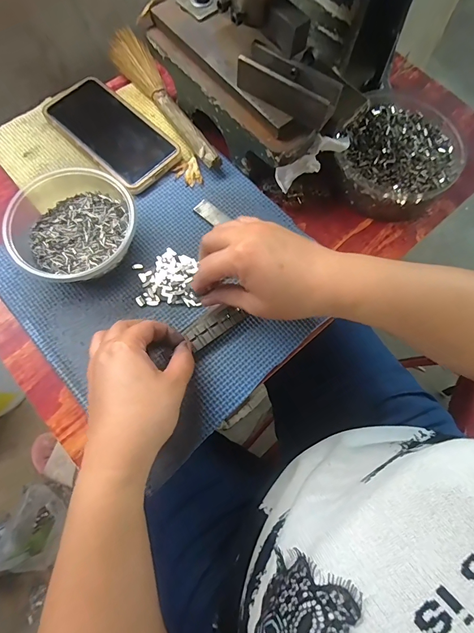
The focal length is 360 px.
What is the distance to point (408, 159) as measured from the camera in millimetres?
376

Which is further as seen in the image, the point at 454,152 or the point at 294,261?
the point at 454,152

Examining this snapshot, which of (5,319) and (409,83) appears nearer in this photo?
(5,319)

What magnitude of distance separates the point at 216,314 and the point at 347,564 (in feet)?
0.708

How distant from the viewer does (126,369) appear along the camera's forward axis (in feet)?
0.822

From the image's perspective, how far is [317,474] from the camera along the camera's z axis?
336mm

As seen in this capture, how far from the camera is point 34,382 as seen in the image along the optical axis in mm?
335

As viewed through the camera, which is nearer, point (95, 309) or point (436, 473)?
point (436, 473)

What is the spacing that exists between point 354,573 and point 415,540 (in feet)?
0.120

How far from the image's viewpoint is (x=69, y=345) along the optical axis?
0.339 metres

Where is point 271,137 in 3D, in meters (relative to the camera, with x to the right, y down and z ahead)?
(0.032, -0.166, 0.338)

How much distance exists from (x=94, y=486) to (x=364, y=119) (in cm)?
42.9

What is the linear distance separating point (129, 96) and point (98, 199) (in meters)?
0.165

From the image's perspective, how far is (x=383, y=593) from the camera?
7.05 inches

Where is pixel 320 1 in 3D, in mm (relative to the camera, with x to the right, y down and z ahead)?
(83, -310, 358)

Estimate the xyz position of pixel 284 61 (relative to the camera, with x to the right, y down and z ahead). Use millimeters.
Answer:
(41, -223, 318)

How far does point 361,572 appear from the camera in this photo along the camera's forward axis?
0.191m

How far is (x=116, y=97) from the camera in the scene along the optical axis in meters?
0.420

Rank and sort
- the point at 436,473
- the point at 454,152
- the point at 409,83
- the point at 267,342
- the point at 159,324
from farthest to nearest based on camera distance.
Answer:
the point at 409,83, the point at 454,152, the point at 267,342, the point at 159,324, the point at 436,473

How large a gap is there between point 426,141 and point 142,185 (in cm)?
30.8

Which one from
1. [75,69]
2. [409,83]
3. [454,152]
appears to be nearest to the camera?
[454,152]

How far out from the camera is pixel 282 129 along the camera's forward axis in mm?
334

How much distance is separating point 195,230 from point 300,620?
12.70 inches
